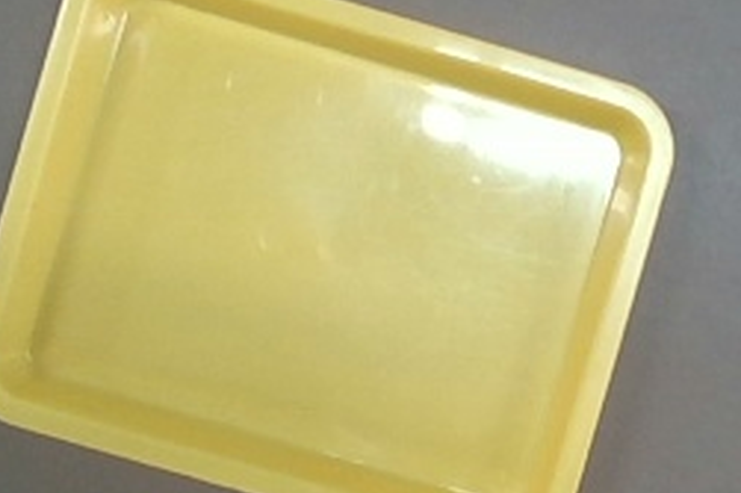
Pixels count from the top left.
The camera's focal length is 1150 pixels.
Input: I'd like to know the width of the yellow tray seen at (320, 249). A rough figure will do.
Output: 0.33 metres
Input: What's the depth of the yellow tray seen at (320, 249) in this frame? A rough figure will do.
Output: 0.63 metres
